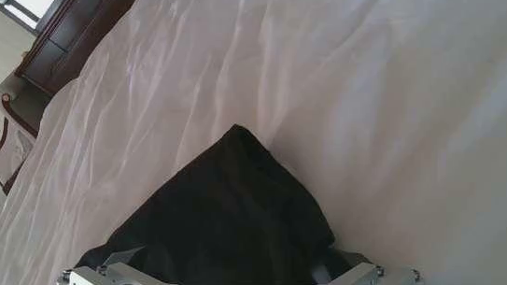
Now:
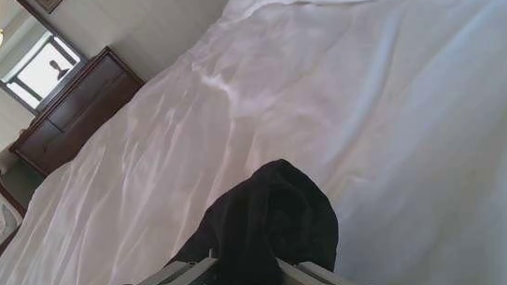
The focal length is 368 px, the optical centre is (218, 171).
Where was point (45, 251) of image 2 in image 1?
[58, 159]
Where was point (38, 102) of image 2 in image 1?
[37, 22]
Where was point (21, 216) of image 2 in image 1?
[35, 137]
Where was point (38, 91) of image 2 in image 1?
[36, 12]
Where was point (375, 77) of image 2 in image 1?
out of view
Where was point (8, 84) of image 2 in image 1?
[5, 5]
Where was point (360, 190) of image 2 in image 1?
[395, 30]
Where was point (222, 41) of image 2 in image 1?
out of view
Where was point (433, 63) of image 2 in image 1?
out of view
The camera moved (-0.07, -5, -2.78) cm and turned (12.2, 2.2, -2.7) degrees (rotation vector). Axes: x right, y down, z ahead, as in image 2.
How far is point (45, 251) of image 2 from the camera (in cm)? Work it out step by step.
Match in image 1: (58, 159)
Lens distortion: small
Corrected for the turn = (58, 159) rotated by (-12.2, -2.2, 2.7) degrees = (37, 230)
Disparity in y = 230 - 251 = -21 px
Pixels from centre = 230 - 171 = 59 px
Depth = (focal length * move down - pixels from centre * move ahead) / disparity = (368 * (-5) - 59 * (-2.78)) / (-21) = (-1840 - (-164.02)) / (-21) = -1675.98 / (-21) = 79.8 cm
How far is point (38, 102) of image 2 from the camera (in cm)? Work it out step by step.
Match in image 1: (37, 22)
Lens distortion: small
Corrected for the turn = (37, 22) rotated by (-12.2, -2.2, 2.7) degrees = (36, 97)
Disparity in y = 97 - 102 = -5 px, too small to triangulate
Depth: about 327.5 cm
